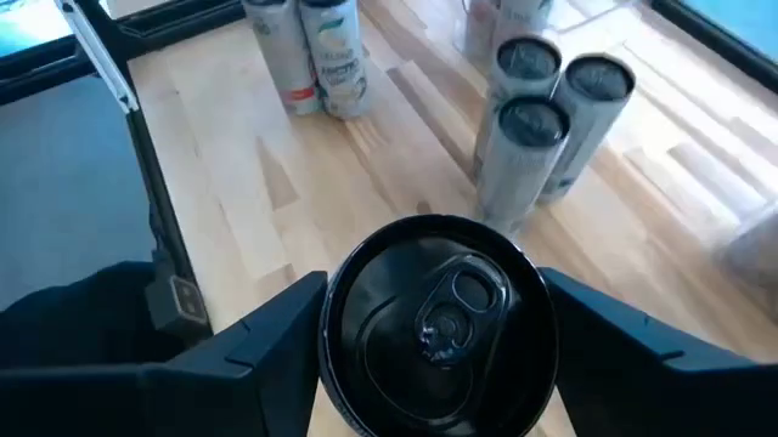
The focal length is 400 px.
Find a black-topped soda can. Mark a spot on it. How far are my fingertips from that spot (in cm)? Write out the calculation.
Where the fingertips would meet: pixel (435, 285), depth ≈ 10.9 cm
Black-topped soda can: pixel (439, 327), depth ≈ 8.7 cm
Ahead = object depth − fingertip depth = 8.7 − 10.9 = -2.2 cm
Right of the fingertips ≈ -0.1 cm
Down from the fingertips ≈ 0.5 cm
Straight-line distance = √(ahead² + right² + down²) = √((-2.2)² + (-0.1)² + 0.5²) = 2.3 cm
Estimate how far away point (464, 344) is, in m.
0.085
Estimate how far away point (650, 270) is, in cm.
39.8
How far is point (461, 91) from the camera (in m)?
0.521
